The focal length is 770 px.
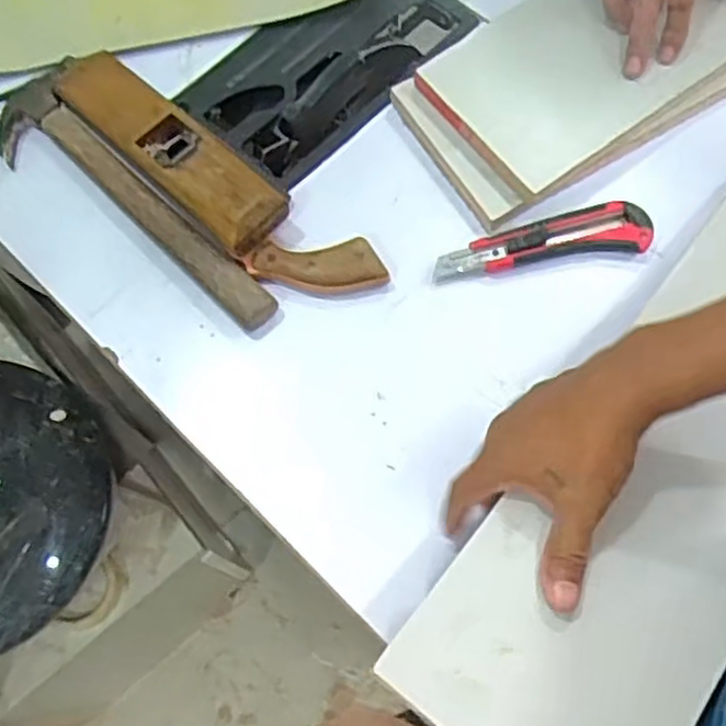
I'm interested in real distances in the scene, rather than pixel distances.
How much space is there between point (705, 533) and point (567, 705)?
0.439 ft

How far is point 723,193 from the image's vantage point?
2.018 ft

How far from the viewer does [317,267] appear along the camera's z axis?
1.937 feet

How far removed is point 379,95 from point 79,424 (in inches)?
16.70

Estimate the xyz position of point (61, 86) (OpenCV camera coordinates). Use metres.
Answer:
(-0.254, -0.234, 0.647)

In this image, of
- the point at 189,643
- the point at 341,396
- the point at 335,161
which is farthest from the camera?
the point at 189,643

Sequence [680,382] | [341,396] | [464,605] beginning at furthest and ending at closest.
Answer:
[341,396], [464,605], [680,382]

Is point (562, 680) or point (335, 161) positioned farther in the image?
point (335, 161)

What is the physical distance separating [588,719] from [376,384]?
0.268 metres

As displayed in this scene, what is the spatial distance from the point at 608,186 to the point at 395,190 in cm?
17.3

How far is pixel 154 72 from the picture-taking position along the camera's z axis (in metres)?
0.687

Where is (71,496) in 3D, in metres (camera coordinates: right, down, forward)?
(-0.275, 0.126, 0.722)

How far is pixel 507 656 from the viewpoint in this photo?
0.427m

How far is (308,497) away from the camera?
55.0cm

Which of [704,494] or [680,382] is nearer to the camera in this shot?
[680,382]

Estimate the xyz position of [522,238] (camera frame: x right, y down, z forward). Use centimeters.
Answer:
(12.3, -9.6, 59.3)

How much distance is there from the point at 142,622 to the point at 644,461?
1.008m

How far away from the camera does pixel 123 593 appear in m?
0.921

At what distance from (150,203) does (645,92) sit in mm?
408

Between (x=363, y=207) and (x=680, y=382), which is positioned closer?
(x=680, y=382)

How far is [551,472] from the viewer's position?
0.428m

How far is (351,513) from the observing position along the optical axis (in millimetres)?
546

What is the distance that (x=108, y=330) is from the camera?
602 millimetres
